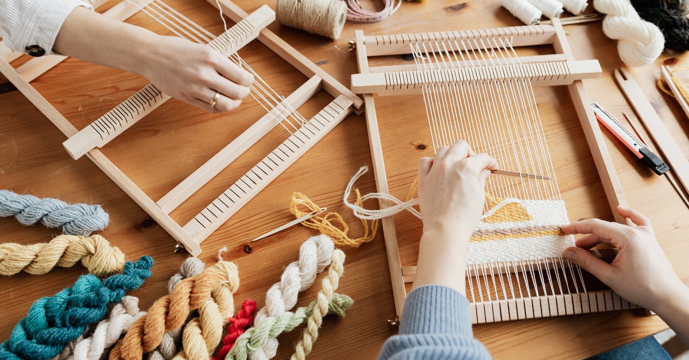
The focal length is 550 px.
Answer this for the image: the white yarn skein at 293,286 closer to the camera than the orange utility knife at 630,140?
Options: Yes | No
Yes
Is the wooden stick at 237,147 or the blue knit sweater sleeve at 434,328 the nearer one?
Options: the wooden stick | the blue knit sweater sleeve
the blue knit sweater sleeve
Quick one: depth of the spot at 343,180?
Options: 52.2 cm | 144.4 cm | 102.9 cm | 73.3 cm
73.3 cm
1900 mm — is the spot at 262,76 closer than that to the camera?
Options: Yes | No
Yes
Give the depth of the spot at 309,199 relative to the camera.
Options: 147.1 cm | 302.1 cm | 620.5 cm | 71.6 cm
71.6 cm
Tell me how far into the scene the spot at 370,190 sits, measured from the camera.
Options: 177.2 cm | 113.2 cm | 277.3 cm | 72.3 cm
72.3 cm
